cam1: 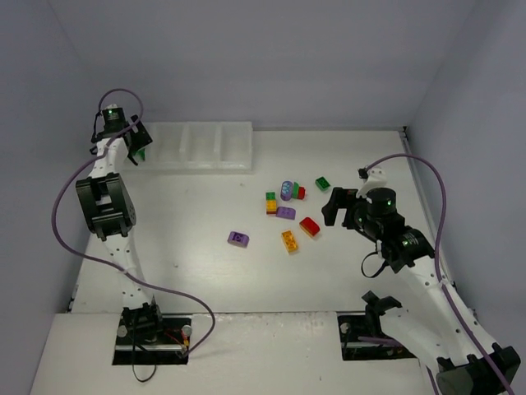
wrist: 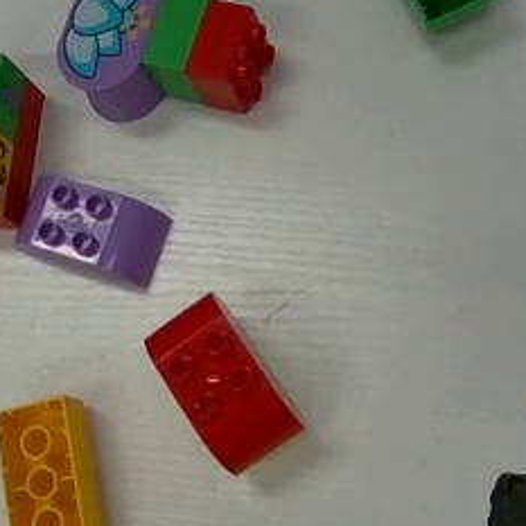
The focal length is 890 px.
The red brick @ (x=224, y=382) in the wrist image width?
0.032 m
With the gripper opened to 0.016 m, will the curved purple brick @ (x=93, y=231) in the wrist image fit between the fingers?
No
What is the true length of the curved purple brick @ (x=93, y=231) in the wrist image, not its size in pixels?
0.057 m
